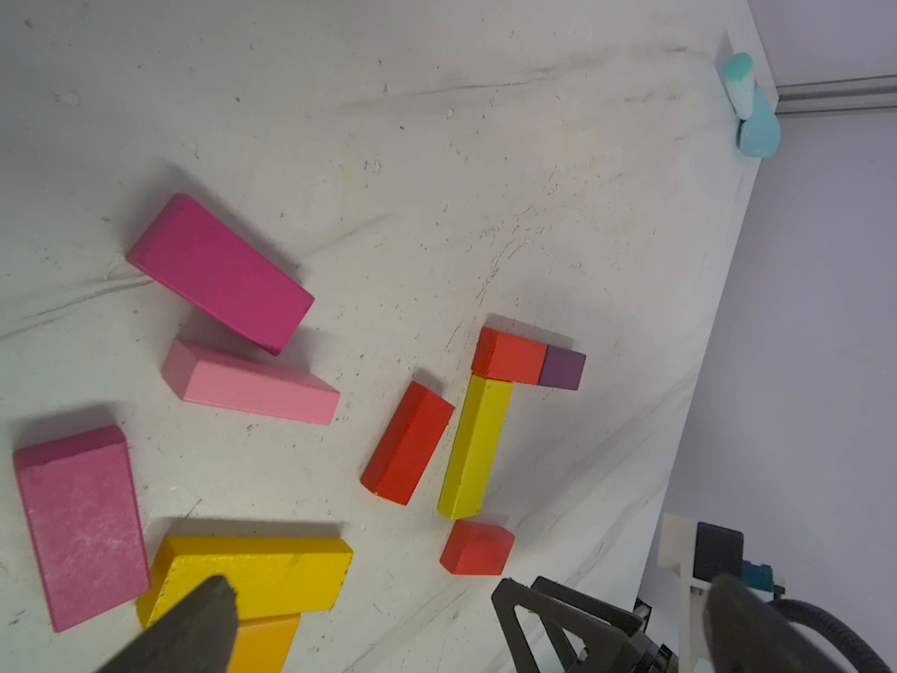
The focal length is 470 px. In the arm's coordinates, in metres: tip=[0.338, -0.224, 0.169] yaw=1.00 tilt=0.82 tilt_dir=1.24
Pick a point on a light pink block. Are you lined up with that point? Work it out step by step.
Light pink block: at (223, 381)
Going straight down, the gripper lands at: (239, 412)
Offset right in the image ≈ -0.004 m
Offset up in the image ≈ 0.013 m
Image right, in the arm's axes = (cos(yaw), sin(yaw)) = (cos(1.00), sin(1.00)) = (0.540, 0.841)
Image up, in the arm's axes = (-sin(yaw), cos(yaw)) = (-0.841, 0.540)
Move = offset right · image right + offset up · image up = -0.004 · (0.540, 0.841) + 0.013 · (-0.841, 0.540) = (-0.013, 0.004) m
Goal = tip + move = (0.338, -0.224) + (-0.013, 0.004) = (0.325, -0.220) m
Distance to move = √((-0.013)² + 0.004²) = 0.014 m
Lined up (within 0.02 m)? 0.014 < 0.02, so yes
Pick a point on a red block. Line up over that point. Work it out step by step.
Red block: at (405, 451)
Going straight down, the gripper lands at: (239, 412)
Offset right in the image ≈ 0.086 m
Offset up in the image ≈ -0.056 m
Image right, in the arm's axes = (cos(yaw), sin(yaw)) = (cos(1.00), sin(1.00)) = (0.540, 0.841)
Image up, in the arm's axes = (-sin(yaw), cos(yaw)) = (-0.841, 0.540)
Move = offset right · image right + offset up · image up = 0.086 · (0.540, 0.841) + (-0.056) · (-0.841, 0.540) = (0.094, 0.042) m
Goal = tip + move = (0.338, -0.224) + (0.094, 0.042) = (0.432, -0.182) m
Distance to move = √(0.094² + 0.042²) = 0.103 m
Lined up to begin with (within 0.02 m)? 0.103 ≥ 0.02, so no
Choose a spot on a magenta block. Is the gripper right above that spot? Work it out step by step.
Magenta block: at (73, 474)
Going straight down, the gripper lands at: (239, 412)
Offset right in the image ≈ -0.049 m
Offset up in the image ≈ -0.009 m
Image right, in the arm's axes = (cos(yaw), sin(yaw)) = (cos(1.00), sin(1.00)) = (0.540, 0.841)
Image up, in the arm's axes = (-sin(yaw), cos(yaw)) = (-0.841, 0.540)
Move = offset right · image right + offset up · image up = -0.049 · (0.540, 0.841) + (-0.009) · (-0.841, 0.540) = (-0.019, -0.046) m
Goal = tip + move = (0.338, -0.224) + (-0.019, -0.046) = (0.319, -0.270) m
Distance to move = √((-0.019)² + (-0.046)²) = 0.050 m
Lined up (within 0.02 m)? 0.050 ≥ 0.02, so no
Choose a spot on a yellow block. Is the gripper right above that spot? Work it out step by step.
Yellow block: at (489, 392)
Going straight down, the gripper lands at: (239, 412)
Offset right in the image ≈ 0.155 m
Offset up in the image ≈ -0.045 m (as if seen from straight overhead; perspective puts the point's pixel above the landing spot)
Image right, in the arm's axes = (cos(yaw), sin(yaw)) = (cos(1.00), sin(1.00)) = (0.540, 0.841)
Image up, in the arm's axes = (-sin(yaw), cos(yaw)) = (-0.841, 0.540)
Move = offset right · image right + offset up · image up = 0.155 · (0.540, 0.841) + (-0.045) · (-0.841, 0.540) = (0.122, 0.106) m
Goal = tip + move = (0.338, -0.224) + (0.122, 0.106) = (0.460, -0.118) m
Distance to move = √(0.122² + 0.106²) = 0.162 m
Lined up (within 0.02 m)? 0.162 ≥ 0.02, so no
